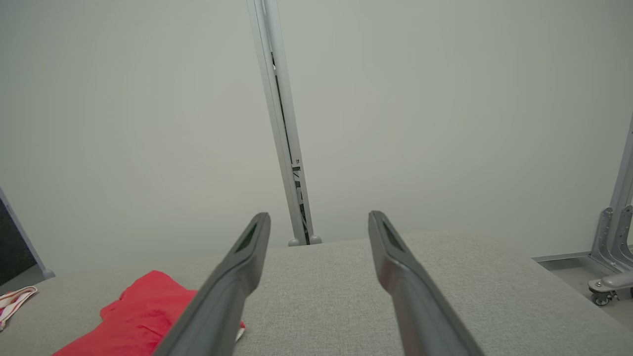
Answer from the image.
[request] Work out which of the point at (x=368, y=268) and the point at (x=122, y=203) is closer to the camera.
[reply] The point at (x=368, y=268).
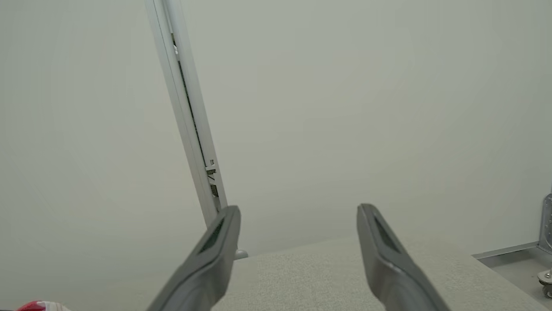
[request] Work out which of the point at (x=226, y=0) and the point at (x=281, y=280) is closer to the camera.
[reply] The point at (x=281, y=280).
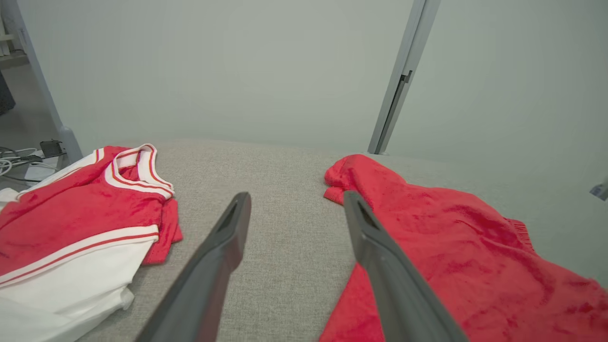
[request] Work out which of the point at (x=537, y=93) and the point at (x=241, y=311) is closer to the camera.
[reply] The point at (x=241, y=311).
